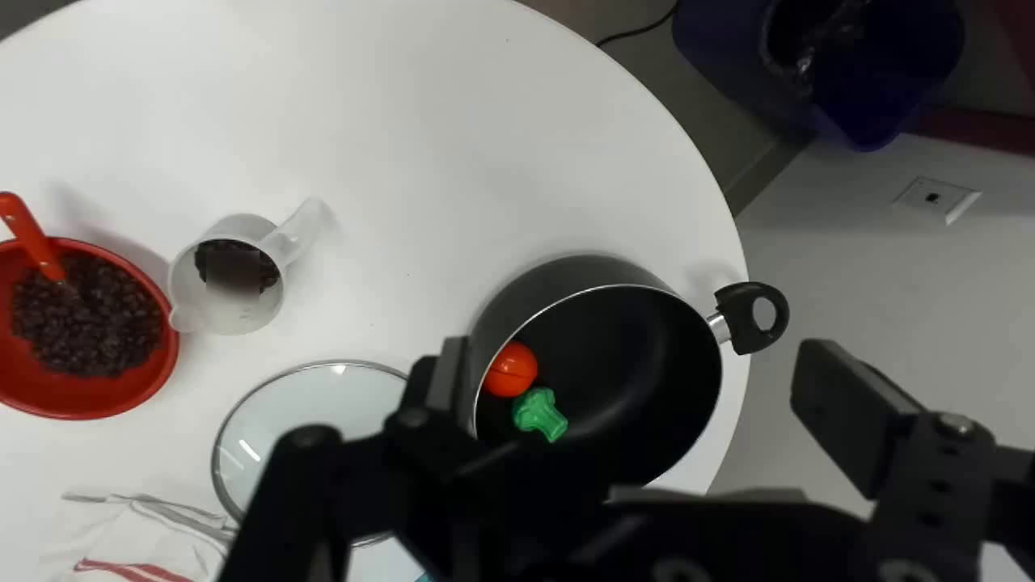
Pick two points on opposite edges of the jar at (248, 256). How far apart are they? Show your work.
True size: about 10.2 cm
Opposite edges: (239, 214), (264, 326)
Size in the image = sqrt((264 - 239)^2 + (326 - 214)^2) = 115 px
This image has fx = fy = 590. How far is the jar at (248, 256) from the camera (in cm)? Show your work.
Distance = focal length * true size / size in the image = 590 * 10.2 / 115 = 52.3 cm
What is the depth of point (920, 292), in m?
0.870
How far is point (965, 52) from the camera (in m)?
0.910
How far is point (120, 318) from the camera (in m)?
0.510
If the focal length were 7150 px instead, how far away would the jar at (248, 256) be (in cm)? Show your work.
Distance = focal length * true size / size in the image = 7150 * 10.2 / 115 = 634.2 cm
